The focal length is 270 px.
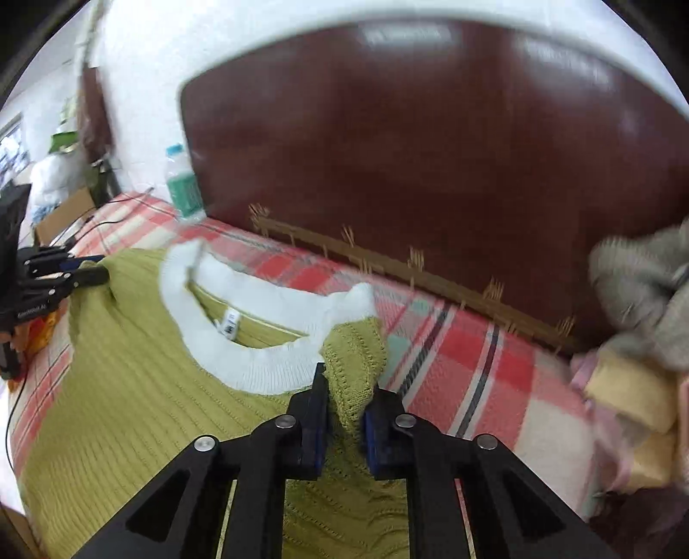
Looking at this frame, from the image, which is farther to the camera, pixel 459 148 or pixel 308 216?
pixel 308 216

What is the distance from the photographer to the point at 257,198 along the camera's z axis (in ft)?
1.022

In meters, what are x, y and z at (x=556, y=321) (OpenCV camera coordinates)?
(0.180, 0.020, 0.172)

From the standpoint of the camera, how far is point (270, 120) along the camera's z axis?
0.221m

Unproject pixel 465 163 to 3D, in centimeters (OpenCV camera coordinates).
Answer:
(8.4, -9.4, 15.3)

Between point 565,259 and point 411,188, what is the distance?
133 millimetres

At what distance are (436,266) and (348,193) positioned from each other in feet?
0.342

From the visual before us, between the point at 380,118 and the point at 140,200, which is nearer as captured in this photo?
the point at 380,118

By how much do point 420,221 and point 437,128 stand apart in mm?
80

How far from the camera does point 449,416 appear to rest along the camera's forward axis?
6.23 inches

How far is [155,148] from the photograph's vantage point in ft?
1.389

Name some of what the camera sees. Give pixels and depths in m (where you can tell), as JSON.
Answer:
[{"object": "white ribbed collar", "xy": [259, 335], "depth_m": 0.188}, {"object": "small label", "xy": [231, 323]}]

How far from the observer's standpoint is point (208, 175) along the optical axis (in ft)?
1.133

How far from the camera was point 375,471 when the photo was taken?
0.064 meters

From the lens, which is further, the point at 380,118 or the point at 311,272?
the point at 311,272

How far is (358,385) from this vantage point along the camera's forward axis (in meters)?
0.095

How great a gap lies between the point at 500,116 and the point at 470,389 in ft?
0.619

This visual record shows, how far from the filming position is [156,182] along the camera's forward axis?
525mm
